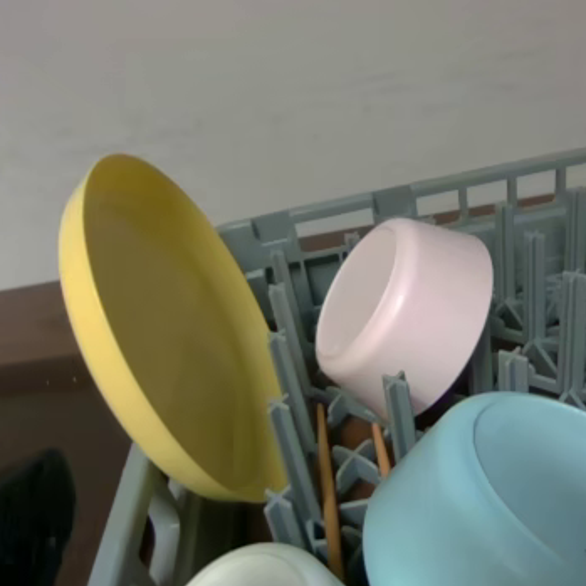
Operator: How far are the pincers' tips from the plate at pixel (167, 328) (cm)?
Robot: 19.7
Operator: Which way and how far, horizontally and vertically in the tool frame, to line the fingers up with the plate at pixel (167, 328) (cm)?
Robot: left: 8.5, down: 5.4
